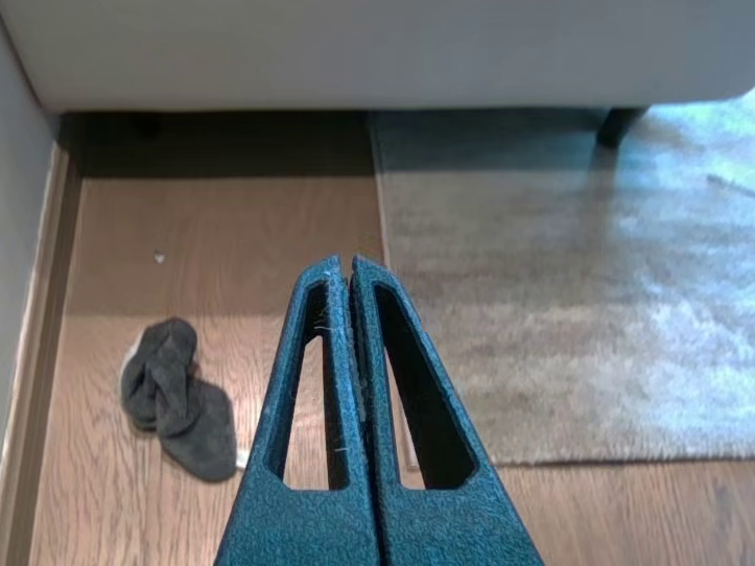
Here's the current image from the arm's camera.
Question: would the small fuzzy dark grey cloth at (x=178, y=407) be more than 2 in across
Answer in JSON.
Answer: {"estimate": true}

